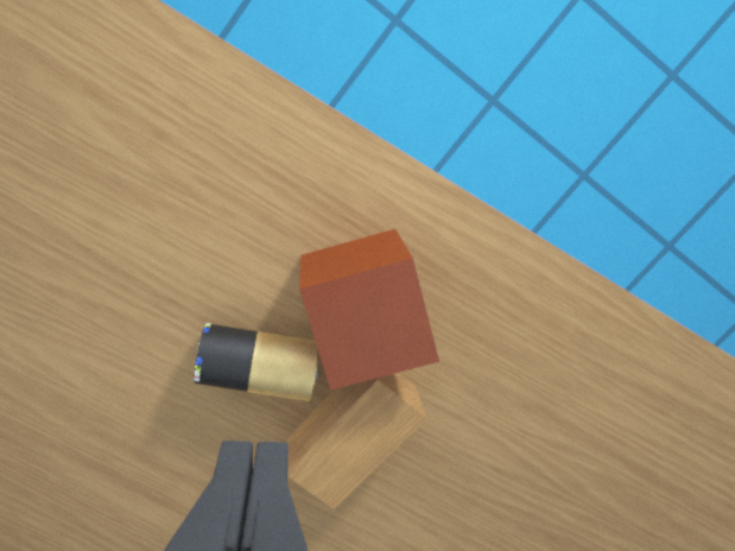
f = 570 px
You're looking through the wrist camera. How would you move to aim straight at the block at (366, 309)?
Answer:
3.4cm to the right; 0.8cm up.
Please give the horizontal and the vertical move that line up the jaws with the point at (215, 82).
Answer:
2.6cm to the left; 9.0cm up.
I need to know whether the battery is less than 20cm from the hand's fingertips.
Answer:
Yes.
